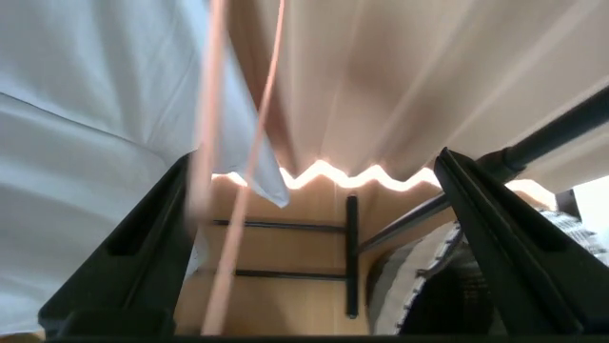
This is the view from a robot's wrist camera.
Identify whichever of pixel (293, 35) and pixel (298, 184) lies farther from the camera. Answer: pixel (298, 184)
Depth of pixel (284, 225) from the viewer? I need it in centimetres. Just the number. Answer: 96.6
Under 200 centimeters from the camera, pixel (269, 235)? Write 1 for yes and 0 for no. Answer: 1
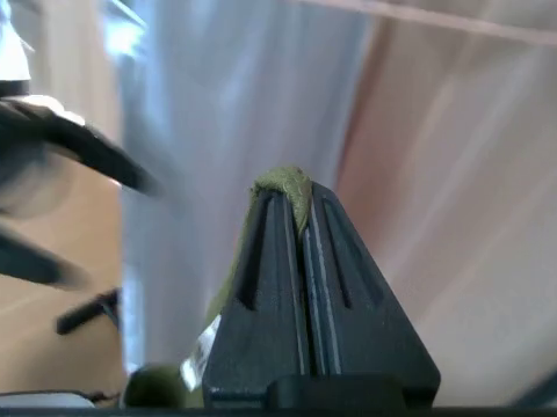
Identify whichever of pixel (516, 117) and pixel (368, 124) lies farther from the camera. Answer: pixel (368, 124)
Depth of pixel (357, 89) from the viewer? I need it in centimetres. Just the number. Answer: 56.3
Under 100 centimeters from the camera, pixel (542, 39)? Write 1 for yes and 0 for no. Answer: 1
